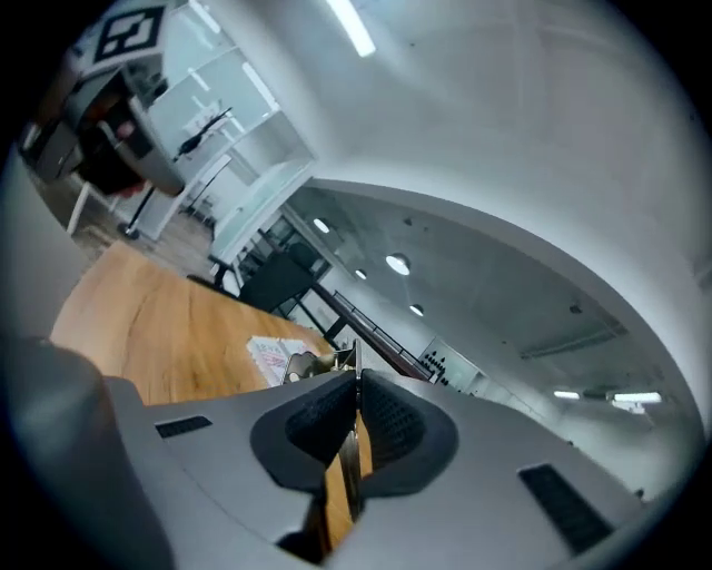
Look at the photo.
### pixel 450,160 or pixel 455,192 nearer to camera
pixel 455,192

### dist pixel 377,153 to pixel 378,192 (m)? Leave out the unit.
0.99

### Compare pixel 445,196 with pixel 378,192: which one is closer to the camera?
pixel 445,196

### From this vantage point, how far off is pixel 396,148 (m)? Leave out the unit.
2.05

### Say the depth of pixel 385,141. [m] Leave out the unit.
2.29

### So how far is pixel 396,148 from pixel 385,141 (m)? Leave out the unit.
0.46

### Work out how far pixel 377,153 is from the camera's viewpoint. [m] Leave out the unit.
2.18

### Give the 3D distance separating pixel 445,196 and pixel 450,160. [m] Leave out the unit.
0.70

